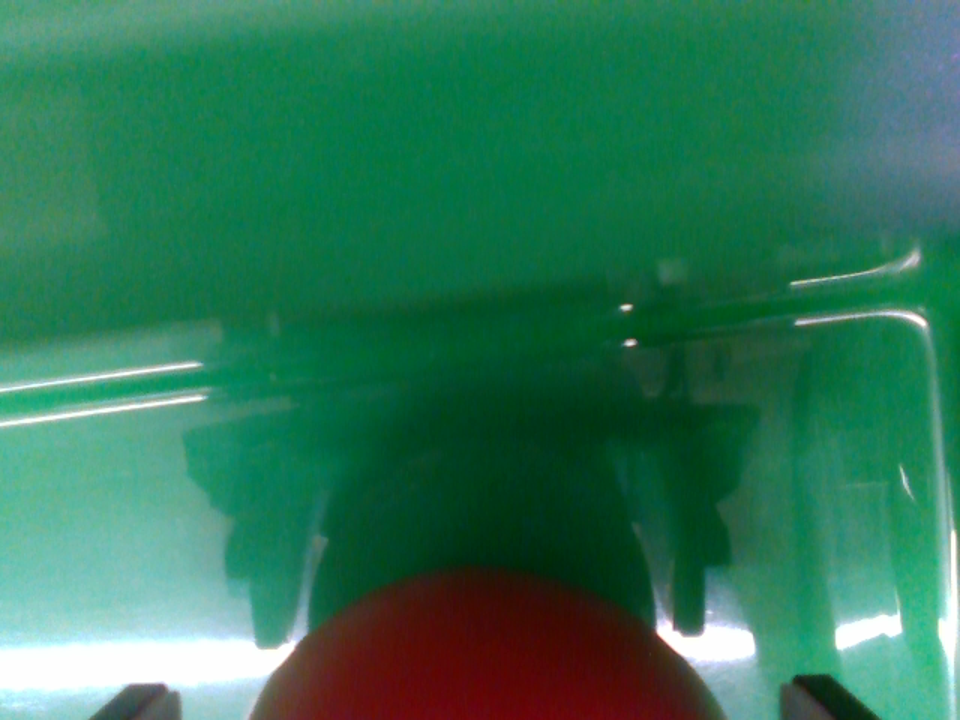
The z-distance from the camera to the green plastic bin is 15.1 cm.
